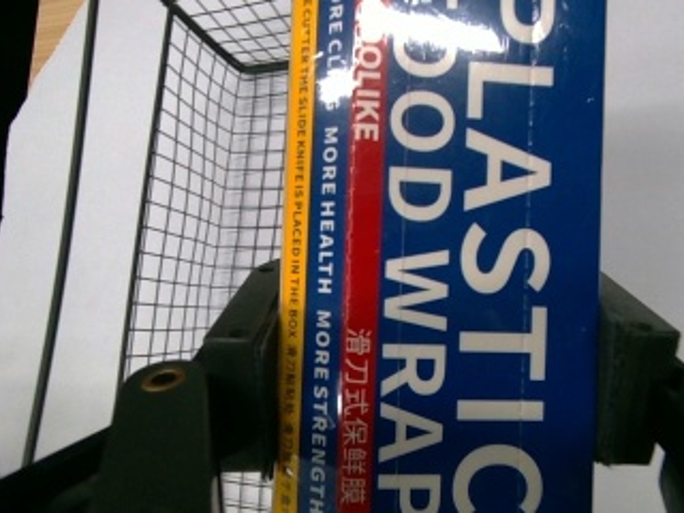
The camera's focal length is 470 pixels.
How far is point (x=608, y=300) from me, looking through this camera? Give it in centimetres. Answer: ~6.6 centimetres
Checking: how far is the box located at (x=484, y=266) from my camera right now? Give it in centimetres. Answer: ~6.3 centimetres
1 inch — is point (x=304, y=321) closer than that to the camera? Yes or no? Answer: no
